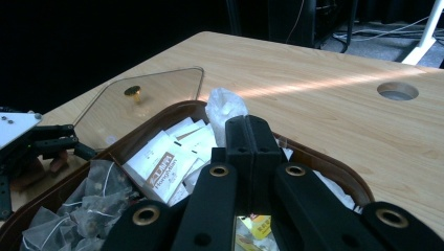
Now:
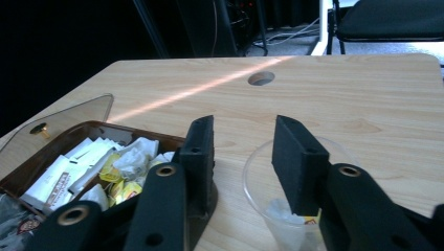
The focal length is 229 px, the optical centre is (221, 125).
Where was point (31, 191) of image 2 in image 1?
[132, 163]
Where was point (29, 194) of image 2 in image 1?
[130, 164]
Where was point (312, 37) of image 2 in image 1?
[407, 39]
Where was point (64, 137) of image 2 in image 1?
[169, 112]
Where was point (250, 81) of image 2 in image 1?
[378, 90]
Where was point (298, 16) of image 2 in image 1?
[397, 12]
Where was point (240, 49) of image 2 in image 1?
[317, 39]
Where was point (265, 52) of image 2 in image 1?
[344, 48]
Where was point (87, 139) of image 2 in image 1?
[188, 119]
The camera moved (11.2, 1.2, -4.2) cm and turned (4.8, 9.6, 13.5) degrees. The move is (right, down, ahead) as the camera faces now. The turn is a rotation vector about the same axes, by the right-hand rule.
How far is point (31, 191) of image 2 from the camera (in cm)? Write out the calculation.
Same point in image 1: (132, 163)
Lens distortion: small
Without the rotation = (132, 163) rotated by (-4.8, -9.6, -13.5) degrees = (97, 214)
Disparity in x = 97 − 31 = 66 px
Pixels from centre = 97 − 221 = -124 px
Depth = (focal length × move right − pixels from centre × move ahead) ÷ disparity = (229 × 11.2 − (-124) × (-4.2)) ÷ 66 = (2564.8 − 520.8) ÷ 66 = 2044 ÷ 66 = 31.0 cm
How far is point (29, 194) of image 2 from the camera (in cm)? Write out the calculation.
Same point in image 1: (130, 164)
Lens distortion: small
Without the rotation = (130, 164) rotated by (-4.8, -9.6, -13.5) degrees = (95, 215)
Disparity in x = 95 − 29 = 66 px
Pixels from centre = 95 − 221 = -126 px
Depth = (focal length × move right − pixels from centre × move ahead) ÷ disparity = (229 × 11.2 − (-126) × (-4.2)) ÷ 66 = (2564.8 − 529.2) ÷ 66 = 2035.6 ÷ 66 = 30.8 cm
